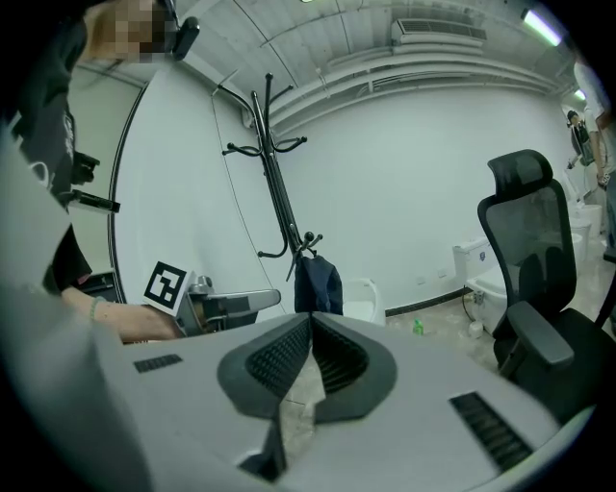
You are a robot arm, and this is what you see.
Q: Could you estimate how far the stand at 279,192 is from the camera in metres? Reply in plain English.
A: 0.43 metres from the camera.
Q: Report the point-to-point distance between the spot at pixel 378,242 and the spot at pixel 391,234. Answer in metres. Reply in plain English.
A: About 0.15 metres apart.
Q: distance camera the spot at pixel 391,153
Answer in metres. Reply in plain English.
A: Its depth is about 1.28 metres.
